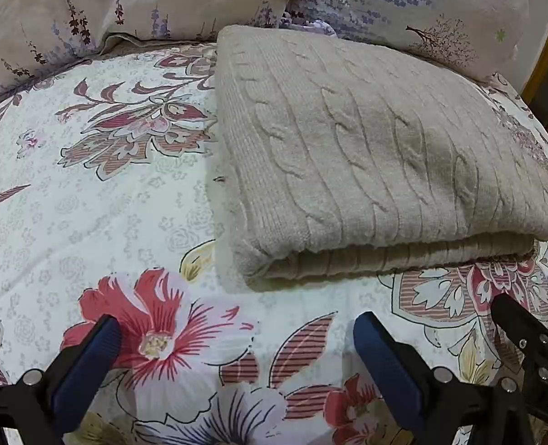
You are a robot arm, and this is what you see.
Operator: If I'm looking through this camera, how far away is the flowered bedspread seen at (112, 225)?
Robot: approx. 116 mm
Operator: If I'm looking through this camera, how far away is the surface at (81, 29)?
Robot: approx. 195 mm
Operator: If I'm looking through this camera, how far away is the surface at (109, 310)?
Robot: approx. 95 mm
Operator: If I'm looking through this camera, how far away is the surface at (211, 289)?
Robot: approx. 107 mm
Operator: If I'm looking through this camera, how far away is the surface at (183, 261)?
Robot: approx. 112 mm
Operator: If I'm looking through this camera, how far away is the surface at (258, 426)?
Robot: approx. 80 mm
